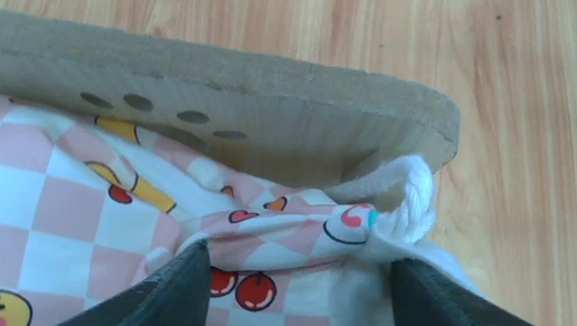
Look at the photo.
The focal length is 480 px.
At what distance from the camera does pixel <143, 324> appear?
about 8.4 centimetres

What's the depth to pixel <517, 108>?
about 30.2 centimetres

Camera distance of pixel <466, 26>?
about 31.6 centimetres

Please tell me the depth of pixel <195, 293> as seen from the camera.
about 12.0 centimetres

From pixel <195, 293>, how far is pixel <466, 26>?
about 26.9 centimetres

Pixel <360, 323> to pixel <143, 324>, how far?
about 6.6 centimetres

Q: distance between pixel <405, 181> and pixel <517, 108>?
about 19.7 centimetres

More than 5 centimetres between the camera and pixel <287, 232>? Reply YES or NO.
YES

